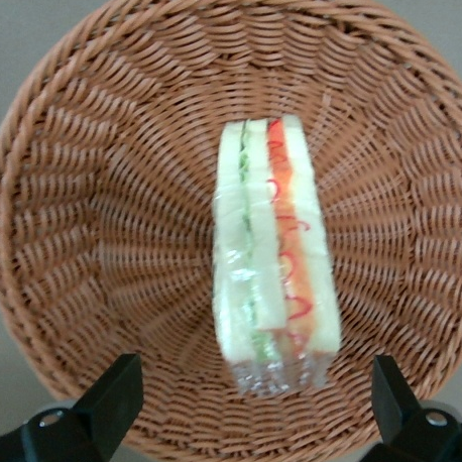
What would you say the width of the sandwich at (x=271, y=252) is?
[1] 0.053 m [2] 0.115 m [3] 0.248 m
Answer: [1] 0.053 m
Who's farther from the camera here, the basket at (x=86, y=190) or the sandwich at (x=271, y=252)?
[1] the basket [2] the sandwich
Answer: [1] the basket
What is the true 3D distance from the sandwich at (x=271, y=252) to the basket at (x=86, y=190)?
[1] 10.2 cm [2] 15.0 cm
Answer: [2] 15.0 cm
